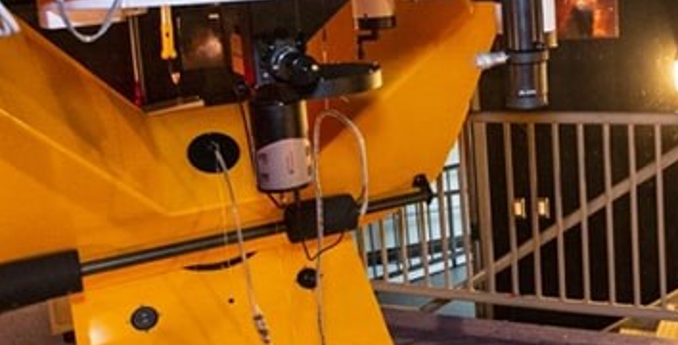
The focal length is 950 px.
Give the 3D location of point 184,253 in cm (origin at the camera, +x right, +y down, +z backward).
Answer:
(-41, 22, -252)

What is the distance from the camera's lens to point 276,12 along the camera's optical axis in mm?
2051

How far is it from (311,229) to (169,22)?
0.74 meters

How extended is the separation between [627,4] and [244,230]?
13.9ft

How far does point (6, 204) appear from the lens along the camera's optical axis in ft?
6.95

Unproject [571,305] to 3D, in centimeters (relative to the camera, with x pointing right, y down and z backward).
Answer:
(94, 54, -382)

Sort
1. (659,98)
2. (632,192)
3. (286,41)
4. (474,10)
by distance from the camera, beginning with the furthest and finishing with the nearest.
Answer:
(659,98)
(632,192)
(474,10)
(286,41)

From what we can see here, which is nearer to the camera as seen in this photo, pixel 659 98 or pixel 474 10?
pixel 474 10

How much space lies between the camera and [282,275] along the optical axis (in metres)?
2.79

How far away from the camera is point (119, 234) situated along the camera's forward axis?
7.78 feet

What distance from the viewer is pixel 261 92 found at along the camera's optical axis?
2.11m

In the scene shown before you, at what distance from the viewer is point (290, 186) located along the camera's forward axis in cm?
220

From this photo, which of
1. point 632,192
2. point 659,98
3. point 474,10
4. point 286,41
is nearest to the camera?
point 286,41

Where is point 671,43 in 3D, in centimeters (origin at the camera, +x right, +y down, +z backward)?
(207, -80, -601)

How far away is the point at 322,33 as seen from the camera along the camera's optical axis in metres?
2.87

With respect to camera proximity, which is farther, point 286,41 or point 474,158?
point 474,158

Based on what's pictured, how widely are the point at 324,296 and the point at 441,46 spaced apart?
0.83m

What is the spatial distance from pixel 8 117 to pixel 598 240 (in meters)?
5.46

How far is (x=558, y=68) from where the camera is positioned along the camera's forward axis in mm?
6410

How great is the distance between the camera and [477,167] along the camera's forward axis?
13.6 ft

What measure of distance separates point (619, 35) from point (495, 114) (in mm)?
2471

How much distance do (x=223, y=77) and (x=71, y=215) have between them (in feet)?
1.64
